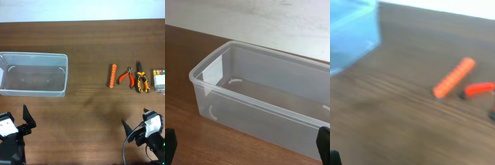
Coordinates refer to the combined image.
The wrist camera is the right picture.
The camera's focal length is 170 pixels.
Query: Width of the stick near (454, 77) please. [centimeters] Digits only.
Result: 2.6
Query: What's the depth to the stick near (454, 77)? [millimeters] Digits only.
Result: 320
